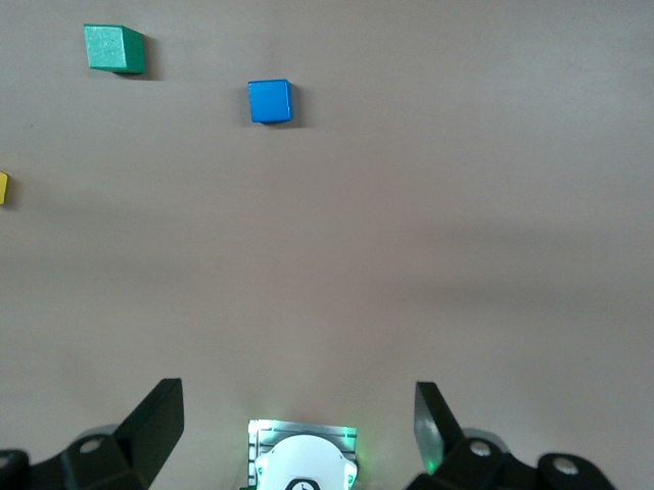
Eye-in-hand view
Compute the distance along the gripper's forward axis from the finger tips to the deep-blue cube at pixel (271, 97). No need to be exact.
Around 0.36 metres forward.
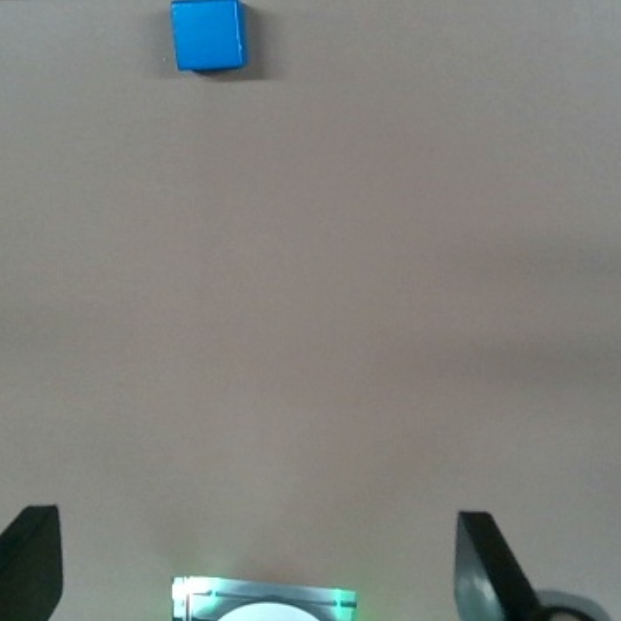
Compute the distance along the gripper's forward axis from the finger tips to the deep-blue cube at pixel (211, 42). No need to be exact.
Around 0.37 metres forward.
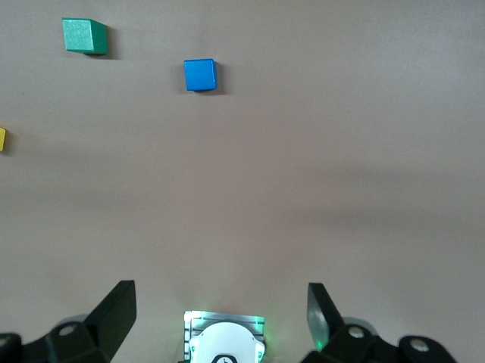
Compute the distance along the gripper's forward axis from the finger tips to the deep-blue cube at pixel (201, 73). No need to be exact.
Around 0.36 metres forward.
